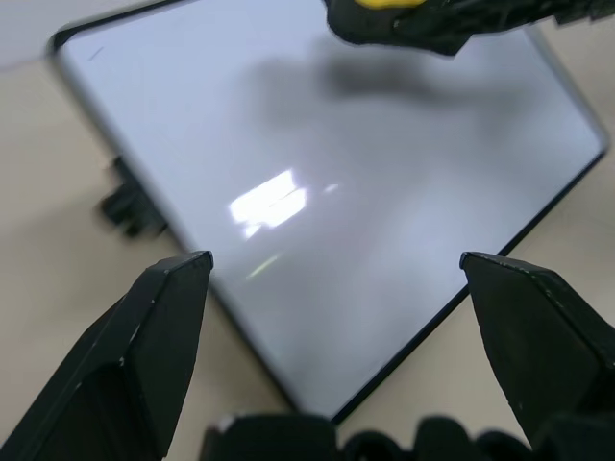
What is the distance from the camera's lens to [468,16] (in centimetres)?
13.8

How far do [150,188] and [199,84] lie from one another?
0.163 feet

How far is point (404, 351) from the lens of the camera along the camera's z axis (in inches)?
6.14

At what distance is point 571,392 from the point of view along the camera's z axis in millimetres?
64

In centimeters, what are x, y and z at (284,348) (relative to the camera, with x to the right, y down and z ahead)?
(-0.8, 4.3, 14.1)

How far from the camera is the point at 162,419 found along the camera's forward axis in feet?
0.23

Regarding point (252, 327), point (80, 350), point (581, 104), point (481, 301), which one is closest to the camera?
point (80, 350)

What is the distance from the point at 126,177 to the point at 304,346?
0.09m

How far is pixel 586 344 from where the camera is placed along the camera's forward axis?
0.06m

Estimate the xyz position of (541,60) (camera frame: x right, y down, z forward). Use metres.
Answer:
(0.149, -0.110, 0.238)

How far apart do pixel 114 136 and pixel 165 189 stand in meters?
0.03

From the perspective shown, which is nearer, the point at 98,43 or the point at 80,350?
the point at 80,350

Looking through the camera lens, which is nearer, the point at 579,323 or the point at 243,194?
the point at 579,323

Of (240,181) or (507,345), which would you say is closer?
(507,345)

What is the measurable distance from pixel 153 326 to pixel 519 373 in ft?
0.24

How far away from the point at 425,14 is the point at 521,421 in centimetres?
13.4

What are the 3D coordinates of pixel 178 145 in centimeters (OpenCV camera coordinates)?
(-5.0, -3.4, 14.6)

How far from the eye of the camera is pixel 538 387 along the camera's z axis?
0.237ft

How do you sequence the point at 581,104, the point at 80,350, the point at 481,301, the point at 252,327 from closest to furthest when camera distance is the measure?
the point at 80,350 < the point at 481,301 < the point at 252,327 < the point at 581,104

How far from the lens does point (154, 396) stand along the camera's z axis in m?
0.07

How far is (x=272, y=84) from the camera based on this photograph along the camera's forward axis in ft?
0.55

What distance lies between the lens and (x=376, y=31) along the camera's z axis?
0.15 metres

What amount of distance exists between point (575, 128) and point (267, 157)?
205 millimetres
